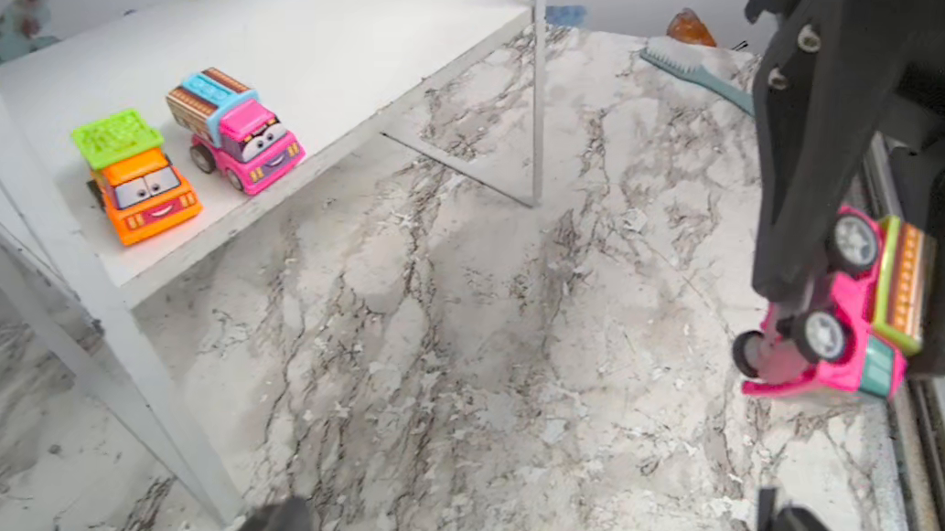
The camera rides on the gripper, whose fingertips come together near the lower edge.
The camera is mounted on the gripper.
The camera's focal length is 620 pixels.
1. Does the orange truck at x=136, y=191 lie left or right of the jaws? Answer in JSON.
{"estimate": "left"}
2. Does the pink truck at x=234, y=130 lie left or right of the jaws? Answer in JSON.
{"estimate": "left"}
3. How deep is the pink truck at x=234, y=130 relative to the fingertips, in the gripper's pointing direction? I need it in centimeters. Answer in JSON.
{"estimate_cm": 16.6}
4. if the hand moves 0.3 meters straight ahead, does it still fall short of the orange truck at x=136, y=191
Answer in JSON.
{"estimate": false}
